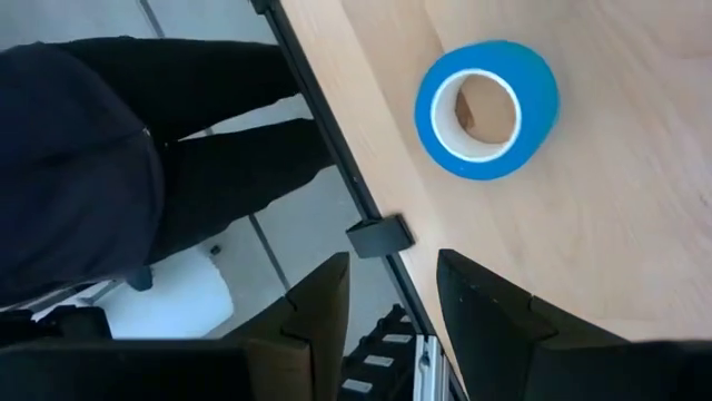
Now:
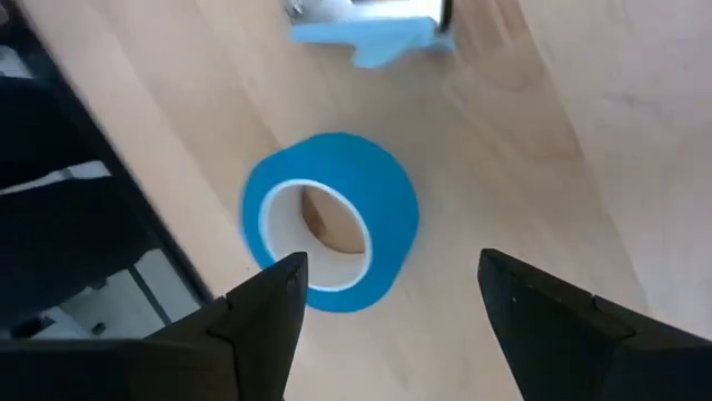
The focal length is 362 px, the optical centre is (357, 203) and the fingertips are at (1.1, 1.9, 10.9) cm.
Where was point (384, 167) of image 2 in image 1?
[537, 69]
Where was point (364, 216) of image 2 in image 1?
[519, 100]
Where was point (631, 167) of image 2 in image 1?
out of view
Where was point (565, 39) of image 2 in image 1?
out of view
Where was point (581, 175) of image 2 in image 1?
out of view
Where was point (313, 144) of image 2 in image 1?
[482, 46]
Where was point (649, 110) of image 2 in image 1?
out of view
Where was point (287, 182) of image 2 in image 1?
[462, 71]
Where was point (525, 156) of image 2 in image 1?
[668, 55]
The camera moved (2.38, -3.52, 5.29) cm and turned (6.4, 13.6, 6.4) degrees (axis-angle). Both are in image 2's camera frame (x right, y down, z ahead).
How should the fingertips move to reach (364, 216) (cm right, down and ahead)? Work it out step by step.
Same point in image 1: (519, 100)
Lens distortion: small
Without the rotation = (519, 100) rotated by (-6.4, -13.6, -6.4) degrees = (413, 137)
Disparity in y = 137 - 216 = -79 px
Pixels from centre = 137 - 203 = -66 px
Depth = (focal length * move down - pixels from centre * move ahead) / disparity = (362 * (-3.52) - (-66) * 5.29) / (-79) = (-1274.24 - (-349.14)) / (-79) = -925.1 / (-79) = 11.7 cm
Right of the camera = (x - centre x) * depth / focal length = (364 - 357) * 11.7 / 362 = 0.2 cm
Down from the camera = (y - centre y) * depth / focal length = (216 - 203) * 11.7 / 362 = 0.4 cm
Offset = (right, down, depth) - fingertips = (0.2, 0.4, 11.7) - (1.1, 1.9, 10.9) = (-0.9, -1.5, 0.8) cm
Between the fingers? maybe
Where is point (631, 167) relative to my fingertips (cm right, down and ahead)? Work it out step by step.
Same point in image 1: out of view, so can't triangulate
Depth by eye: about 10.0 cm
Right of the camera = (x - centre x) * depth / focal length = (631 - 357) * 10.0 / 362 = 7.6 cm
Down from the camera = (y - centre y) * depth / focal length = (167 - 203) * 10.0 / 362 = -1.0 cm
Offset = (right, down, depth) - fingertips = (7.6, -1.0, 10.0) - (1.1, 1.9, 10.9) = (6.5, -2.9, -0.9) cm
Between the fingers? no
